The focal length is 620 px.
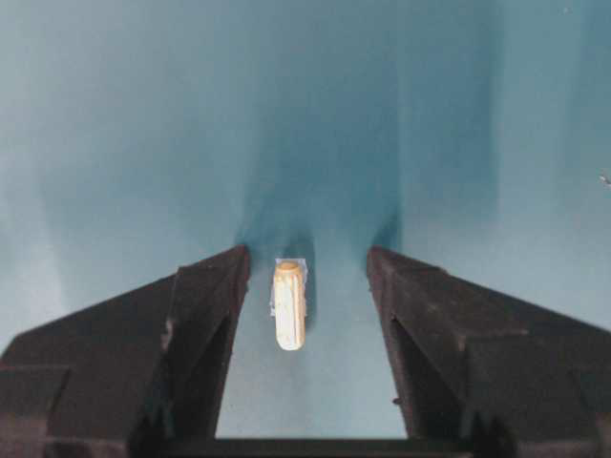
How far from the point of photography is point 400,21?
0.543ft

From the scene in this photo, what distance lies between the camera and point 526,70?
0.170m

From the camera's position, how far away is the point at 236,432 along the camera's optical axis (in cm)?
20.3

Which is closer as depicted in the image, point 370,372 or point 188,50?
point 188,50

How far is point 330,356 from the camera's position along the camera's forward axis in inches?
7.61

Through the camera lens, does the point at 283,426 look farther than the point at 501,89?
Yes

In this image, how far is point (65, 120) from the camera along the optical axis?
171 millimetres

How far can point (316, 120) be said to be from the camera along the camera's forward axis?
0.173 metres

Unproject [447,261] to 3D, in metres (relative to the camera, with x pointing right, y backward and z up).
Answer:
(0.043, -0.185, -0.007)

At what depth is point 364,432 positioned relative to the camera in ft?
0.665

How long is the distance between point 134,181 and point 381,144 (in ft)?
0.234

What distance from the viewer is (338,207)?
0.179 meters

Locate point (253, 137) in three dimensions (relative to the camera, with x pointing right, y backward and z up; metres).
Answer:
(-0.013, -0.175, 0.028)

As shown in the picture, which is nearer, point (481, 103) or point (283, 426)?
point (481, 103)

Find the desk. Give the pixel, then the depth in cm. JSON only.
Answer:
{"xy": [144, 114], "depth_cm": 17.2}

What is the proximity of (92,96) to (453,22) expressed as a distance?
0.100 m

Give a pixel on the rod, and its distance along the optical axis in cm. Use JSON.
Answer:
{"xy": [288, 305], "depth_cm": 16.9}

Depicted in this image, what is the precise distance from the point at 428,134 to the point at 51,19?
10.6 cm

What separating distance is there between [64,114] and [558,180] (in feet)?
0.463
